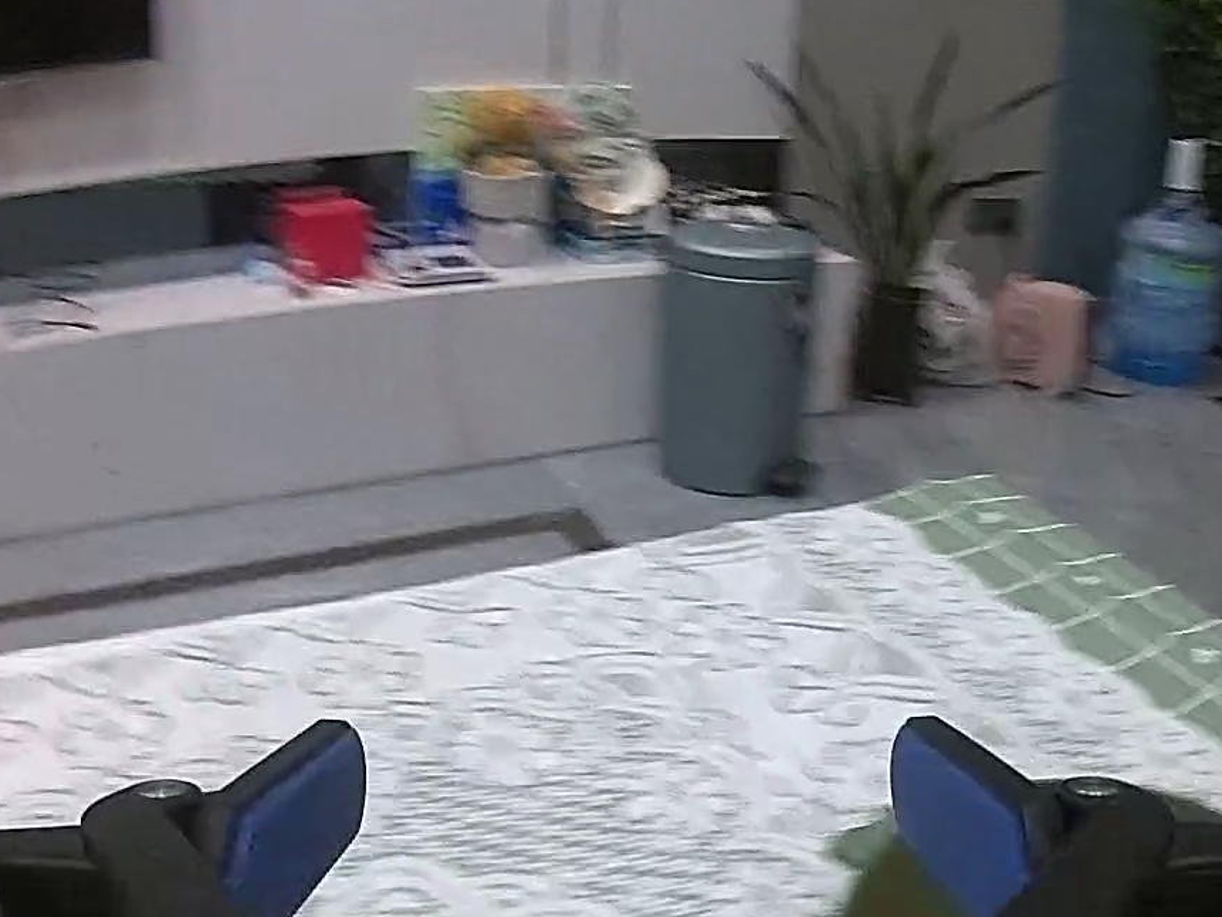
What does the grey bin measure across (feet)?
=> 0.8
The grey bin — real length (feet)?
=> 1.4
